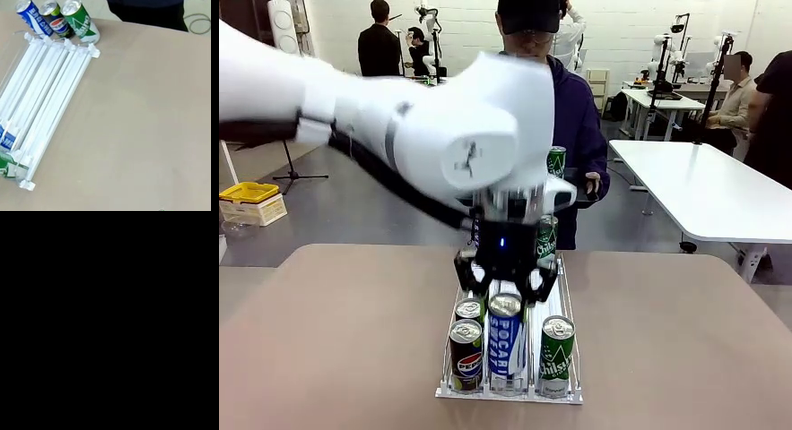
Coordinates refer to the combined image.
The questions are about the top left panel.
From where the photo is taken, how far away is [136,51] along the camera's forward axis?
0.676 meters

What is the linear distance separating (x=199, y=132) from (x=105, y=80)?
0.820ft

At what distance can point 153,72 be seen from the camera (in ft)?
2.093

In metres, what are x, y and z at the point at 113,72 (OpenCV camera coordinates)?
(0.019, -0.080, 0.672)

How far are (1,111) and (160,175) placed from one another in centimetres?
45.6

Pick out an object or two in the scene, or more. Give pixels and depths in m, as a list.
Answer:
- table (170,115): 0.586 m

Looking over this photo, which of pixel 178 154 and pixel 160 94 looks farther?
pixel 160 94

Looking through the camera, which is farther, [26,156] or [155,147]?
[26,156]

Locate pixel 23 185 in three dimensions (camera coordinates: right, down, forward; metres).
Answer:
(-0.187, 0.182, 0.611)

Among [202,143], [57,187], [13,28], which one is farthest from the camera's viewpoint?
[13,28]

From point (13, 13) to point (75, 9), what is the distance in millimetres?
391

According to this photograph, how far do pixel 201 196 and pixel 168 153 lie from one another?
10.9cm

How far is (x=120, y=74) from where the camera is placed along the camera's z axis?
26.17 inches

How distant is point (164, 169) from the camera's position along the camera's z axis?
545mm

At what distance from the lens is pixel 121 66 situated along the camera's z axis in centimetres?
67.2

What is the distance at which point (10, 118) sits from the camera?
0.716 meters

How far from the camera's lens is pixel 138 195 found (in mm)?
541

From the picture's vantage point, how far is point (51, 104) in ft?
2.262
